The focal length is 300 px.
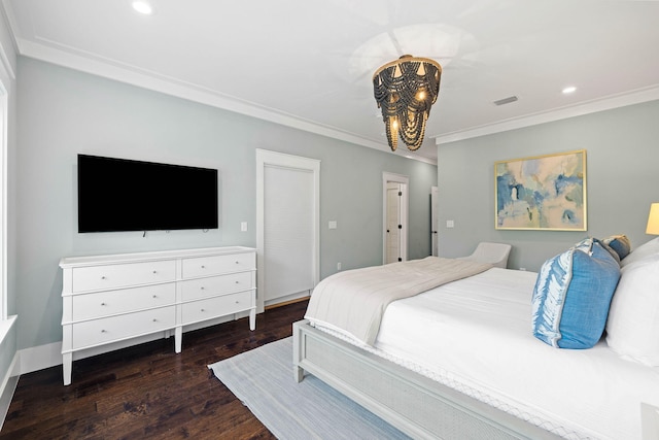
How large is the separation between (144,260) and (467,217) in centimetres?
440

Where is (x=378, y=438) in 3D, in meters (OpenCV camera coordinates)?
(0.27, 1.23, 1.66)

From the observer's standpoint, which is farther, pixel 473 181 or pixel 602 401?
pixel 473 181

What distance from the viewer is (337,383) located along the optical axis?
1892mm

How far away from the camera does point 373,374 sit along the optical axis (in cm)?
170

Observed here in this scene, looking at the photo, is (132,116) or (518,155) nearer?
(132,116)

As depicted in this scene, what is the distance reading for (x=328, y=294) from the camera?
6.87 feet

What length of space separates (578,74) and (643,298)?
2.80m

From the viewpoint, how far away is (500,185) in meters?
4.35

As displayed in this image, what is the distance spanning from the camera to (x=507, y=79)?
3.01 m

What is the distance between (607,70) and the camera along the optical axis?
9.29 feet

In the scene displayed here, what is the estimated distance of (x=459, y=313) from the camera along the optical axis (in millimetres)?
1603

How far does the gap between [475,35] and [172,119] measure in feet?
9.52

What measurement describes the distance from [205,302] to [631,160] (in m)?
4.93

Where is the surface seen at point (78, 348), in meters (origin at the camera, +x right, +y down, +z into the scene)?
(-1.87, 0.96, 2.21)

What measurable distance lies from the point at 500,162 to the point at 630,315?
3.73 metres

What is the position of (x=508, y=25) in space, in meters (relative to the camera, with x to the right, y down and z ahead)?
(1.30, -1.42, 2.16)

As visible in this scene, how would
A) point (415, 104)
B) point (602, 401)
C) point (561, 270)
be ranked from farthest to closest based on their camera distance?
1. point (415, 104)
2. point (561, 270)
3. point (602, 401)

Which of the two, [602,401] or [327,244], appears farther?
[327,244]

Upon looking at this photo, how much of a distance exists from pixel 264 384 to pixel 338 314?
821mm

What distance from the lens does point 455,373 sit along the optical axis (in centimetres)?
141

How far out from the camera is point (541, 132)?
4.04 m

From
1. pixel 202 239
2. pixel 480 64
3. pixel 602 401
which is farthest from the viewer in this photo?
pixel 202 239
